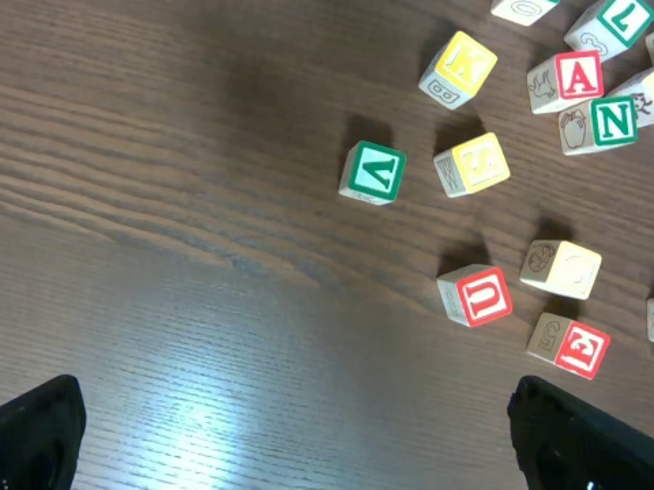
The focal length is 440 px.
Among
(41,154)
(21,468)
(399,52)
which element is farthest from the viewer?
(399,52)

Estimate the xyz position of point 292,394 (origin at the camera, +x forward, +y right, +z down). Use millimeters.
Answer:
(291, -23, 98)

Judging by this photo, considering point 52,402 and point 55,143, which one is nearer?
point 52,402

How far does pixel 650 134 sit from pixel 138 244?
1.185ft

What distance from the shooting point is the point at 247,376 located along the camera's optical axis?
28.6 cm

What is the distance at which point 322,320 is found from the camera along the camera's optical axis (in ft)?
0.962

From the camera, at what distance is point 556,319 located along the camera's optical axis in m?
0.300

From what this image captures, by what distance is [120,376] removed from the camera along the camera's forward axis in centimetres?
27.4

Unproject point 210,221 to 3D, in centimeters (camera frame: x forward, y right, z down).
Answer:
(28.2, -7.6, -1.5)

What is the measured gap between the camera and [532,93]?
1.017ft

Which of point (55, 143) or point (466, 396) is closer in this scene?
point (55, 143)

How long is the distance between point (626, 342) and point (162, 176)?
13.36 inches

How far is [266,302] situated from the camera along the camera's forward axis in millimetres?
287

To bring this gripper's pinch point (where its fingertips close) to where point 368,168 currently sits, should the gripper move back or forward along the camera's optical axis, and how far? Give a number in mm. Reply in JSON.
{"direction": "forward", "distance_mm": 171}

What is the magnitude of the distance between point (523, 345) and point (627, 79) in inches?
7.83

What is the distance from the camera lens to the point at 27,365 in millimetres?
265

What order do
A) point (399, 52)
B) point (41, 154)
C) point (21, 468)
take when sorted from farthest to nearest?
point (399, 52) → point (41, 154) → point (21, 468)

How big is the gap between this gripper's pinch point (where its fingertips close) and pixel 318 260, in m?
0.199

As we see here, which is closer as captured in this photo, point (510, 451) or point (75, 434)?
point (75, 434)

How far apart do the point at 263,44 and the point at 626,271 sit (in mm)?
296

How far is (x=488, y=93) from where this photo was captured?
0.309 m

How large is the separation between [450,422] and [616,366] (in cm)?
12.6

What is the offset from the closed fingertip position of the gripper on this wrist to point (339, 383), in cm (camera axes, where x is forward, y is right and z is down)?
(20.1, 1.6, 5.8)

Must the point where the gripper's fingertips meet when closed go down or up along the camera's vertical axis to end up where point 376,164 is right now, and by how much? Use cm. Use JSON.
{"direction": "up", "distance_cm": 8.2}

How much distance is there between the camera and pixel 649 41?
12.63 inches

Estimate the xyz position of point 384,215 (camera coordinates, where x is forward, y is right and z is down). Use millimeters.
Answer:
(299, 38, -19)

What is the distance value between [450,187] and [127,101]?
0.215 meters
